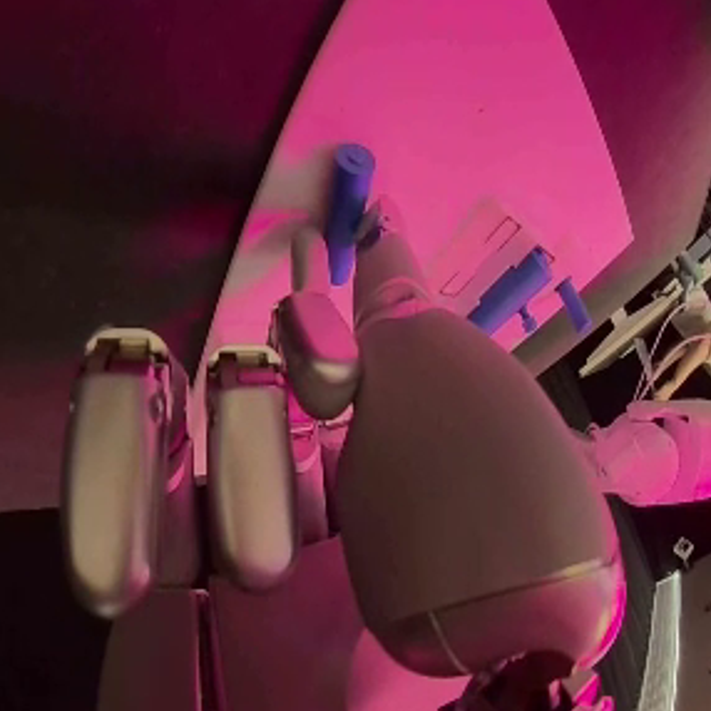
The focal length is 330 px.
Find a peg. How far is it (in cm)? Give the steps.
Pixel: (346, 197)
Endpoints: (337, 285), (356, 144)
Apparent size = √((356 - 337)² + (285 - 144)²) = 142 px
True size ≈ 5.1 cm
Distance from the camera = focal length × true size / apparent size = 330 × 5.1 / 142 = 11.9 cm
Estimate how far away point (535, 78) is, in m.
0.11
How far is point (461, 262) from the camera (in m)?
0.18
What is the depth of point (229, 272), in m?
0.13
